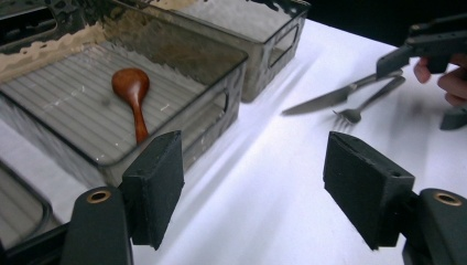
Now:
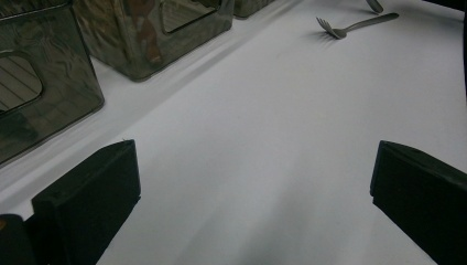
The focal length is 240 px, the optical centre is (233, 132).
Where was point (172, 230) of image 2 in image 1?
out of view
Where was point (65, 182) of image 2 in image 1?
on the gripper
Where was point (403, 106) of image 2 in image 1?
hidden
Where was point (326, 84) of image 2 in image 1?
hidden
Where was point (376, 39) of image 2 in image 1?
[392, 118]
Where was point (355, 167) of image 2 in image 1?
out of view
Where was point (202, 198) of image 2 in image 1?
out of view
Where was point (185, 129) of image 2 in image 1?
out of view
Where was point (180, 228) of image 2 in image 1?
out of view
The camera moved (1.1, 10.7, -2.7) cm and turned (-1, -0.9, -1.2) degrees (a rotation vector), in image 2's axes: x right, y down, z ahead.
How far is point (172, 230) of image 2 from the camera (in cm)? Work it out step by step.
In image 1: out of view, so can't triangulate
Estimated depth ≈ 13.5 cm
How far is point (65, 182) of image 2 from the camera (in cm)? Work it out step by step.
In image 1: it moves with the camera, so can't triangulate
Estimated depth ≈ 6.0 cm
